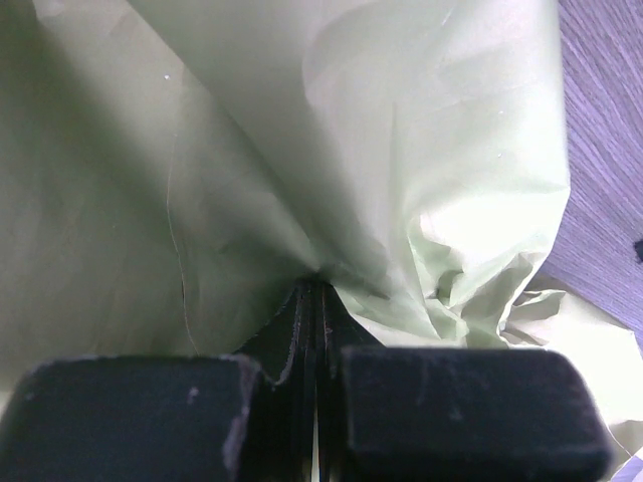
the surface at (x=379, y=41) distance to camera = 0.123 m.
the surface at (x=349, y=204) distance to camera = 0.134 m.
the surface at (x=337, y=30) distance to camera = 0.115 m.
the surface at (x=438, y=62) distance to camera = 0.136 m.
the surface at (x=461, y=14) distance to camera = 0.131 m.
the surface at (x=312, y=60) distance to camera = 0.113 m.
